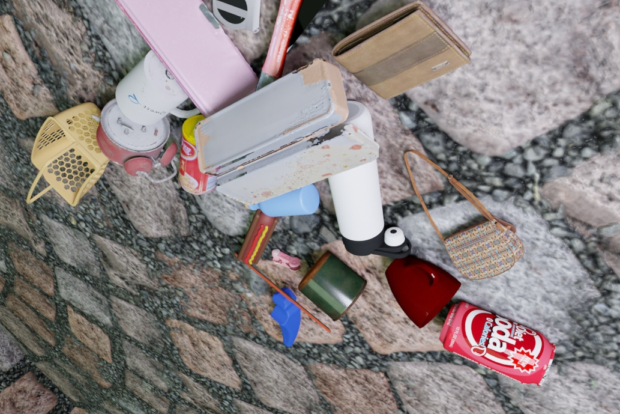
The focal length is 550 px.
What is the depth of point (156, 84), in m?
0.789
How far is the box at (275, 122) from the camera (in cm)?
67.8
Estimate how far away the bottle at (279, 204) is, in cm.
86.2
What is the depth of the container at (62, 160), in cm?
100.6
